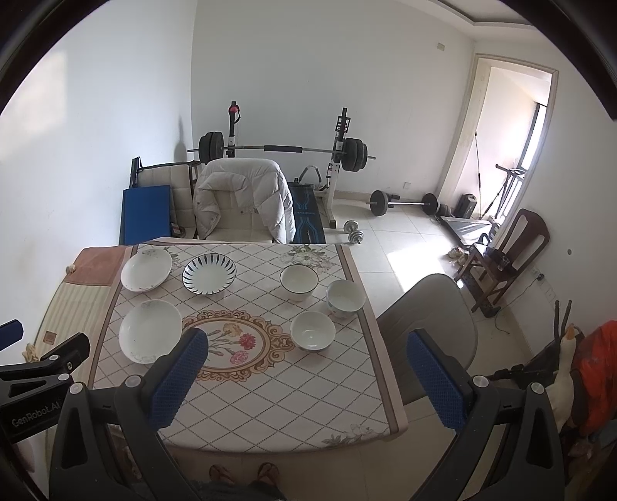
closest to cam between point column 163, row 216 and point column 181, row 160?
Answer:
point column 163, row 216
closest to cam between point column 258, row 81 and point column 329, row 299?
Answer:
point column 329, row 299
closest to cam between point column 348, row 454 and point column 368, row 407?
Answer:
point column 368, row 407
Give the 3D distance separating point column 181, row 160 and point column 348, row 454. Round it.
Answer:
102 inches
